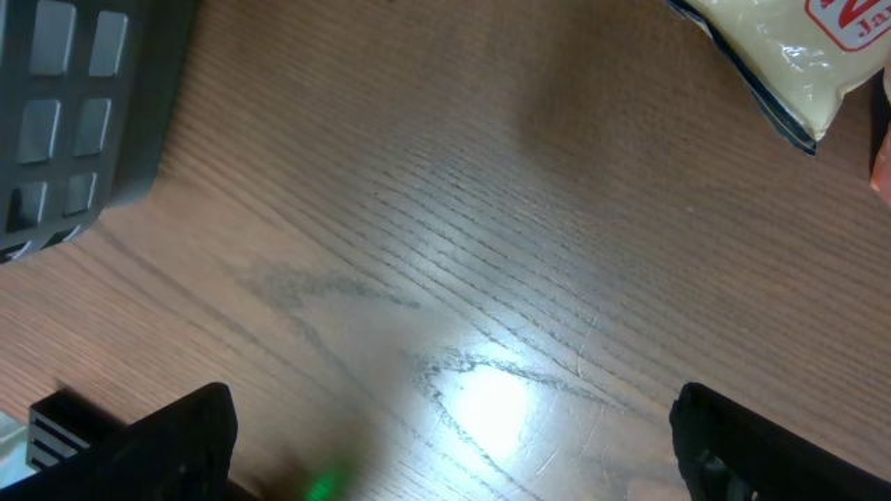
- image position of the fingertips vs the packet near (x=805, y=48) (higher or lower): lower
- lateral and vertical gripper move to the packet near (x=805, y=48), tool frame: right: 0.105 m, then up: 0.068 m
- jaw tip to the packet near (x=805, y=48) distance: 0.146 m
